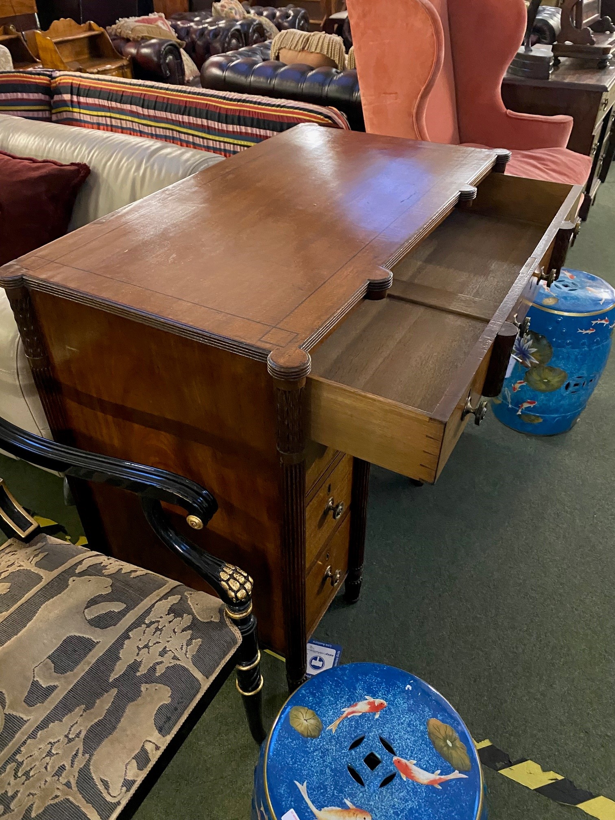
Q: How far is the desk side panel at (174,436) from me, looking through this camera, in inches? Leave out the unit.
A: 60.0
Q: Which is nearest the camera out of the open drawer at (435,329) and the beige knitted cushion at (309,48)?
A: open drawer
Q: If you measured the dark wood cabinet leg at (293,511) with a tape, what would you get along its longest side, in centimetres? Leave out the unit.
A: 63.2
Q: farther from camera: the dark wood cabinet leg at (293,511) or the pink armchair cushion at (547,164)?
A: pink armchair cushion
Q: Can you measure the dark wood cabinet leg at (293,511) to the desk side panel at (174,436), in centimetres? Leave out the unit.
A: 27.5
